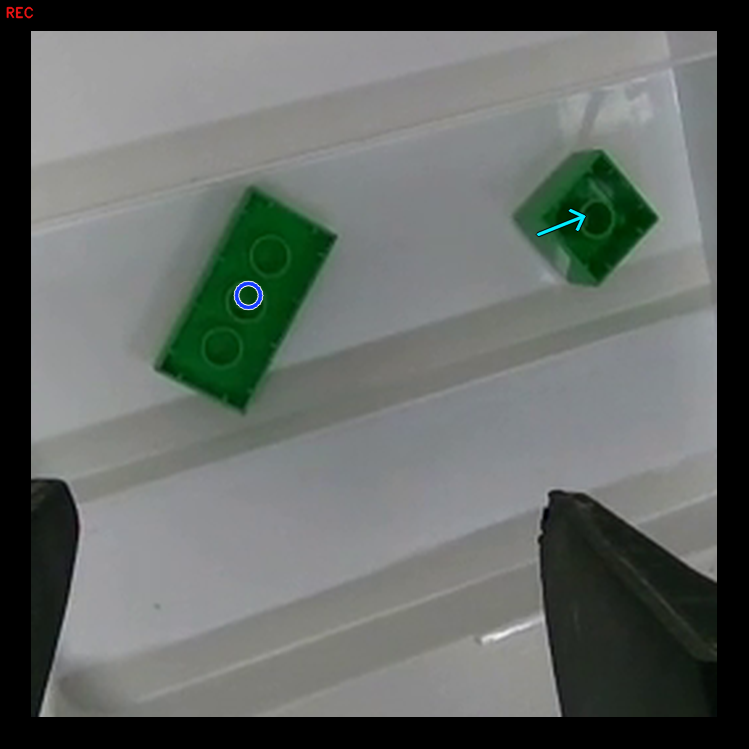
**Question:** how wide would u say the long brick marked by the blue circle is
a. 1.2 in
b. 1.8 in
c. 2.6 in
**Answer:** a.

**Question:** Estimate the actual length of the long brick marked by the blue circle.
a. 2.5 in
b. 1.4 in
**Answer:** a.

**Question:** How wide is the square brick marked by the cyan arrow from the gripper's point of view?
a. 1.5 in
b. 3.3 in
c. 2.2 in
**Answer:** a.

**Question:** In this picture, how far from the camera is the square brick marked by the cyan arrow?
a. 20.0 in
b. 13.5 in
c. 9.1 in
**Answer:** b.

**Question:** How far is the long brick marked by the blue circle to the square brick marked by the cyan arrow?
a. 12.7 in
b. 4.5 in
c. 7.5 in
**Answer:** b.

